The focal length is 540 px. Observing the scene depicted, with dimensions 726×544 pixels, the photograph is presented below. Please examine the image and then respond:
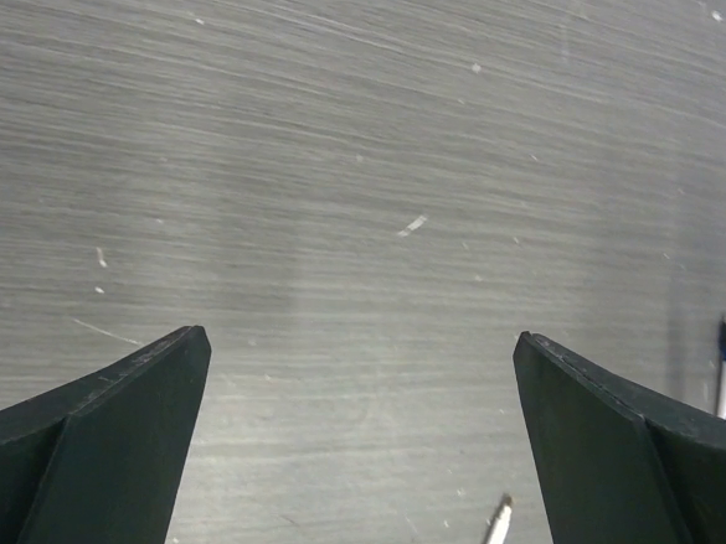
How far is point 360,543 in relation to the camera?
0.337 metres

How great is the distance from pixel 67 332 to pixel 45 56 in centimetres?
14.4

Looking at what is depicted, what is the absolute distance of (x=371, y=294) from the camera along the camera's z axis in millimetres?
342

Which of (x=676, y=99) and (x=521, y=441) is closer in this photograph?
(x=521, y=441)

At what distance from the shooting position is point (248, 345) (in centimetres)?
31.4

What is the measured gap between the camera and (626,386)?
0.099 meters

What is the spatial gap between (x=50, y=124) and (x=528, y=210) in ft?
0.997

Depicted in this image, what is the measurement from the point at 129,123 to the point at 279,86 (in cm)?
8.8

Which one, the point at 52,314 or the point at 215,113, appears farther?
the point at 215,113

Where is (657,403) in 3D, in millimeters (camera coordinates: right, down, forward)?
(50, 23, 90)

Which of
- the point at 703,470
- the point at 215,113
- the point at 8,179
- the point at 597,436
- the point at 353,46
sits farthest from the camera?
the point at 353,46

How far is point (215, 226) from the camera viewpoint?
30.8 cm

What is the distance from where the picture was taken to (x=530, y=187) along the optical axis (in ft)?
1.276

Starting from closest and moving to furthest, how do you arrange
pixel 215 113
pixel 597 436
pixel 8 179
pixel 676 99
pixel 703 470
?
pixel 703 470
pixel 597 436
pixel 8 179
pixel 215 113
pixel 676 99

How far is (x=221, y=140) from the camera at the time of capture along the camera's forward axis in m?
0.310

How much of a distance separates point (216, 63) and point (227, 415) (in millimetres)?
203

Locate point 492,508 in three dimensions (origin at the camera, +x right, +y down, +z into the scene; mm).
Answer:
(91, 167, 373)

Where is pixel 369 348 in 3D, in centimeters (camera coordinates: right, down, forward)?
(0.4, 4.9, 34.1)

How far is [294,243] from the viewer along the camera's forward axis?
32.5cm

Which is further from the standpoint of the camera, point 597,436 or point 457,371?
point 457,371

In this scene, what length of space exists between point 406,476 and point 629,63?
1.186ft

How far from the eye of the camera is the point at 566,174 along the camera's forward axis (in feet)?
1.316

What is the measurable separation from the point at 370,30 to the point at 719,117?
32.9 centimetres
